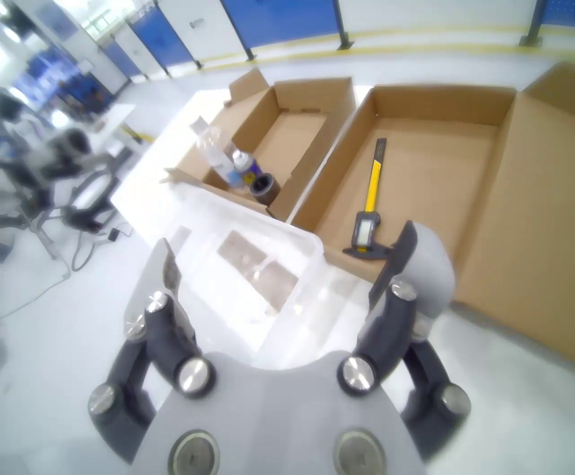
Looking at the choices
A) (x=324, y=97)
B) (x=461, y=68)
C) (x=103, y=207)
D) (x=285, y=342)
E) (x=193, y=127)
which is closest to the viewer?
(x=285, y=342)

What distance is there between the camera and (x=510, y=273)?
0.196 m

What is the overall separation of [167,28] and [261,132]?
14.640 feet

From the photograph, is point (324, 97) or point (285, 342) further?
point (324, 97)

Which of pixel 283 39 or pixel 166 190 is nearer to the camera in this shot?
pixel 166 190

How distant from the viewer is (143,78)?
15.862ft

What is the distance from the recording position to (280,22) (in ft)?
7.268

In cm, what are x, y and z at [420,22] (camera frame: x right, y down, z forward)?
(111.8, -165.3, 156.0)

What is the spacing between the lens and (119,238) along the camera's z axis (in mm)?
2142

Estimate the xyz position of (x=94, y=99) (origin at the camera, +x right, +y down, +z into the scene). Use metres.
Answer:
(-4.142, -2.897, 4.508)

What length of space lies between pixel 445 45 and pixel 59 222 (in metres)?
4.980

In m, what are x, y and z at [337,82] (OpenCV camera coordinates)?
(0.116, -0.301, 0.430)

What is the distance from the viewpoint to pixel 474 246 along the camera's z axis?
21.4cm

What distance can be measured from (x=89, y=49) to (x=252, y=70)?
6.368 meters

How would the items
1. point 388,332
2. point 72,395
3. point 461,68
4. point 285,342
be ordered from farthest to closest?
point 72,395, point 461,68, point 285,342, point 388,332

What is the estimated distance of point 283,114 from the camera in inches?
22.50

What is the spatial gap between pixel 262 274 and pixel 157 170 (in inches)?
24.64

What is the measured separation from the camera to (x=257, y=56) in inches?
111.78

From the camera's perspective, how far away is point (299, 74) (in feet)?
7.024

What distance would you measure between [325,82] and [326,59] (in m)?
2.183

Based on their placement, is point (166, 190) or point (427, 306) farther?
point (166, 190)

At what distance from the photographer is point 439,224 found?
0.295 metres

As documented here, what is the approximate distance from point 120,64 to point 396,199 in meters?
6.921
